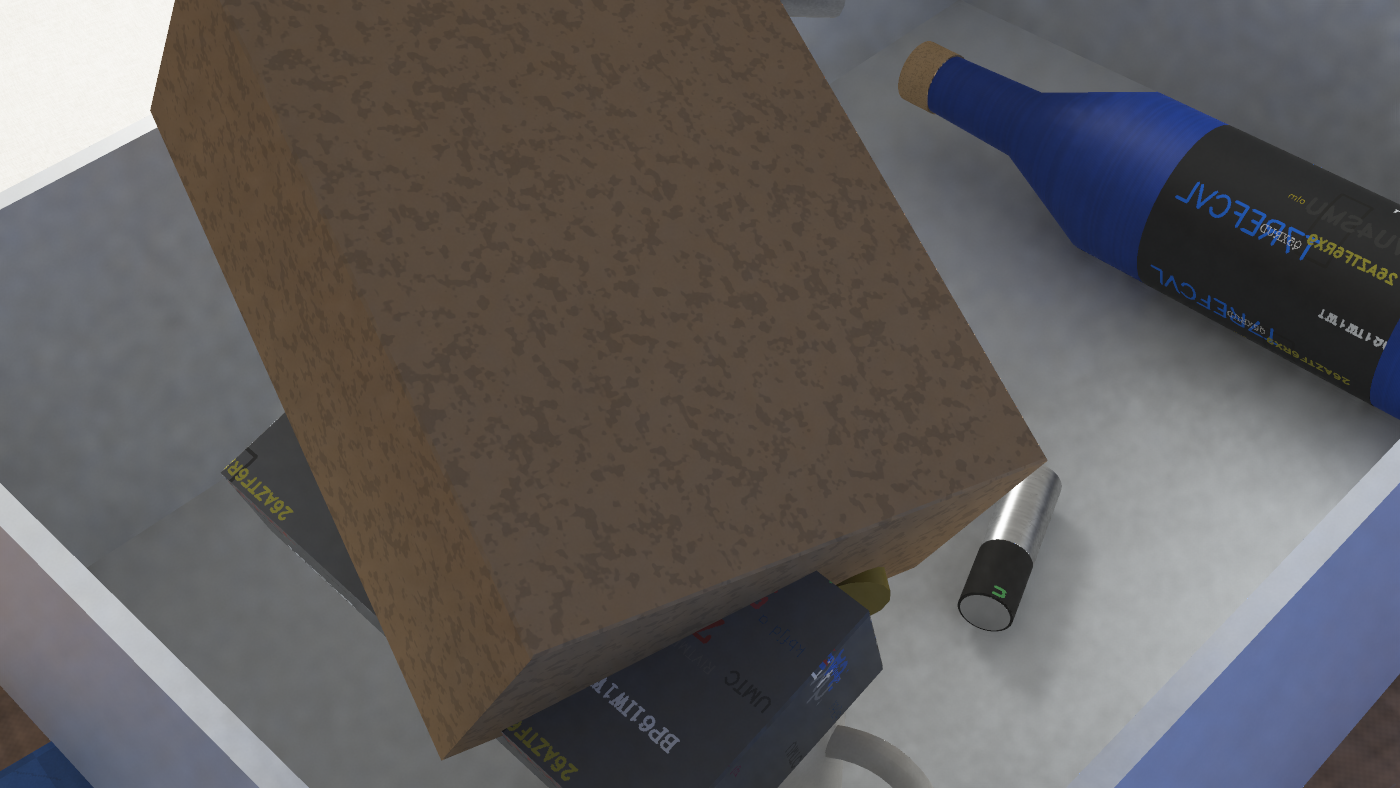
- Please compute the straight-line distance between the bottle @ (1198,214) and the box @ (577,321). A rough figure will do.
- 37 cm
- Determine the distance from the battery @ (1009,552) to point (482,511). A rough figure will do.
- 30 cm
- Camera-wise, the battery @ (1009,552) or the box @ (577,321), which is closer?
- the box
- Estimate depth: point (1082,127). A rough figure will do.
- 77 cm
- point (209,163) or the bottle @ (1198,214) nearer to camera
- point (209,163)
